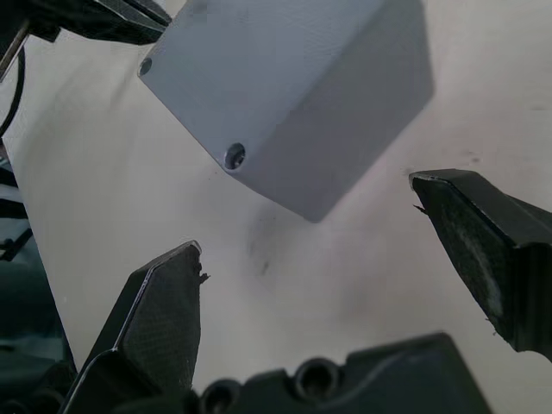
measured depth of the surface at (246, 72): 10.0 cm
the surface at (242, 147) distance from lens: 9.3 cm
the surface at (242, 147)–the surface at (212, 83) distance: 2.8 cm
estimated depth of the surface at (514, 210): 6.6 cm
